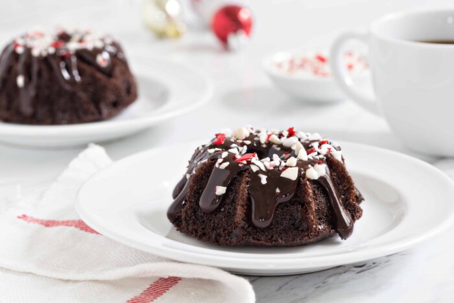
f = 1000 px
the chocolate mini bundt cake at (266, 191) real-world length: 10.2 cm.
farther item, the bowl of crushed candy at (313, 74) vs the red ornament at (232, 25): The red ornament.
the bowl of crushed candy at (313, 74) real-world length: 8.3 cm.
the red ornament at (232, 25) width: 3.9 cm.
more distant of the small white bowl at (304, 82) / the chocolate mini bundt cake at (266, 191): The small white bowl.
